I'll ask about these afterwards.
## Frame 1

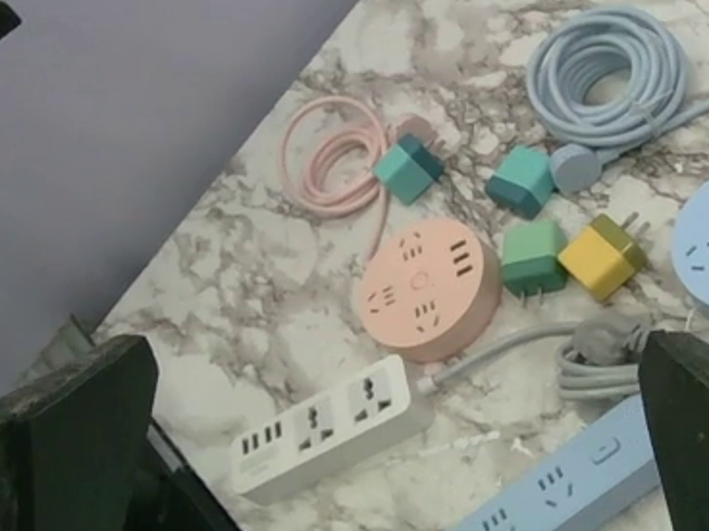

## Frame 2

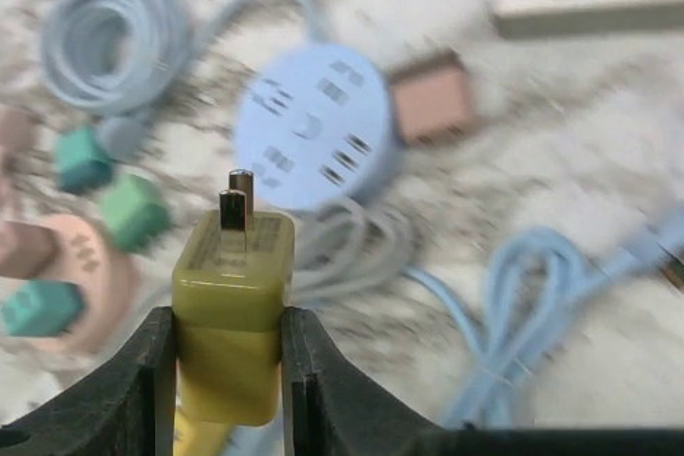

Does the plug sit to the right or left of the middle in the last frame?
left
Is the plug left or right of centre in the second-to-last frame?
right
